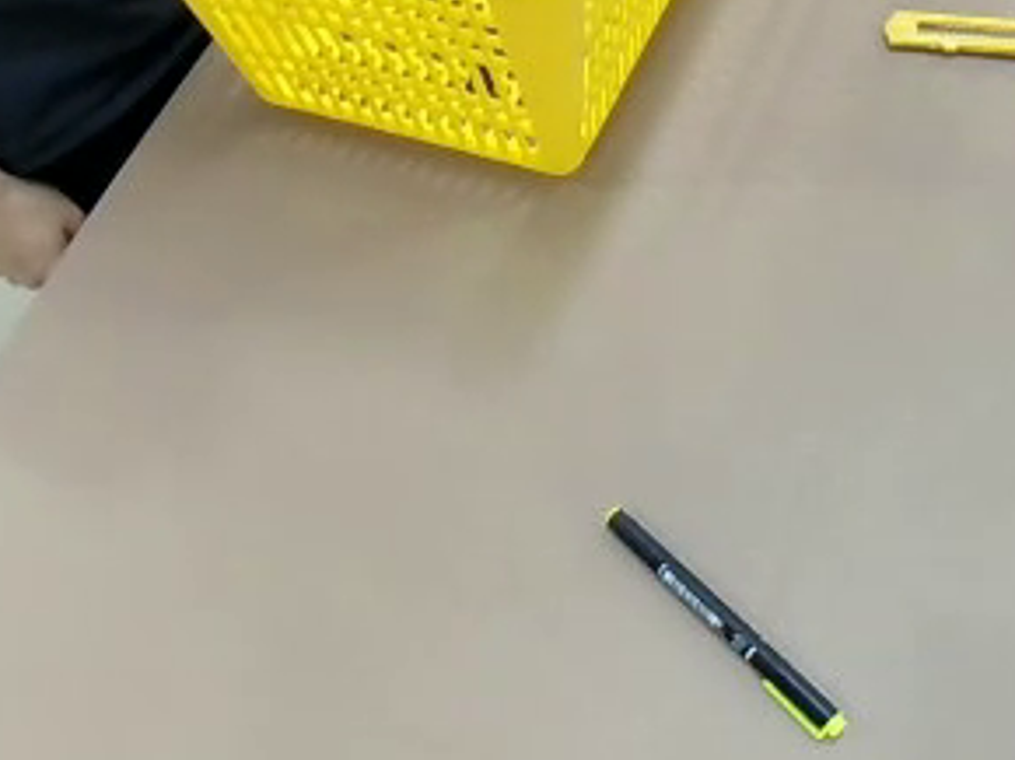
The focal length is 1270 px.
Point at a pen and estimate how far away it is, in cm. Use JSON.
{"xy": [726, 621], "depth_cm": 51.3}
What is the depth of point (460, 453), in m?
0.562
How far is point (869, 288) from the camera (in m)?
0.583
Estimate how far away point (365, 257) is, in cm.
61.1
